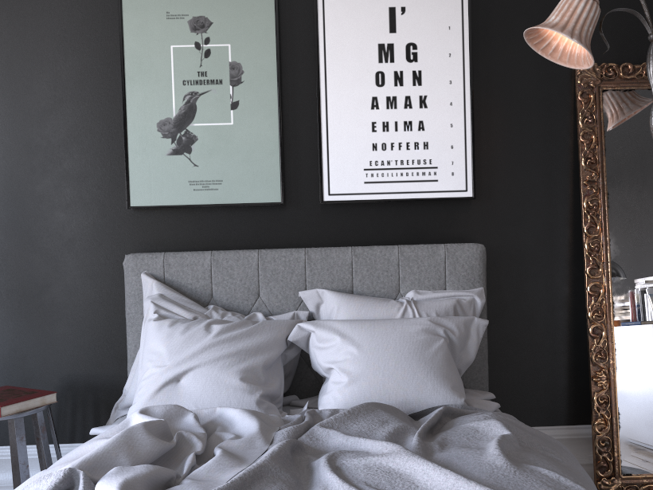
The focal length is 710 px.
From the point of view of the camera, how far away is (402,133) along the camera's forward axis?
3.56m

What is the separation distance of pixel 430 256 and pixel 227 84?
4.37 ft

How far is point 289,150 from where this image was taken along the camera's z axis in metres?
3.62

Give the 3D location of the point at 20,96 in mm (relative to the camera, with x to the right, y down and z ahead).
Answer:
(-1543, -750, 3618)

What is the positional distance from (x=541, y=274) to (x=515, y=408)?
71 cm

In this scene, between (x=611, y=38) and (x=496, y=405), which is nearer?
(x=496, y=405)

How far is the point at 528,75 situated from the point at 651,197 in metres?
0.88

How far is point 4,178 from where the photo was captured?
3629 mm

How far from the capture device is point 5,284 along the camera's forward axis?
143 inches

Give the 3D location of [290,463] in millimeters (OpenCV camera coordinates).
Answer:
(-107, 648, 2092)

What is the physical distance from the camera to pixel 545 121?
3604 mm

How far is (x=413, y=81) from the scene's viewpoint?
11.7ft

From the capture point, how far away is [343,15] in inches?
140

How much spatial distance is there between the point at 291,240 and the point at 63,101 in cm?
134

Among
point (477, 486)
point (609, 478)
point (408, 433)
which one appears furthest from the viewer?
point (609, 478)

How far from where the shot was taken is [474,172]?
3556 mm

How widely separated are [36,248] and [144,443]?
189cm

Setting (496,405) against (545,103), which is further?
(545,103)

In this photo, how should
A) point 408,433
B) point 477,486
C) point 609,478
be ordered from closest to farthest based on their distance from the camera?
point 477,486 → point 408,433 → point 609,478

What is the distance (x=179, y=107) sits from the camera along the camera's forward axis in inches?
140

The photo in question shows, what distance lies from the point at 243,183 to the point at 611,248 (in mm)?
1885

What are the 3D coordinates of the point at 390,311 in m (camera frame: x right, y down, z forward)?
(0.30, 0.31, 3.27)

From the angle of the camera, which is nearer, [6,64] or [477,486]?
[477,486]
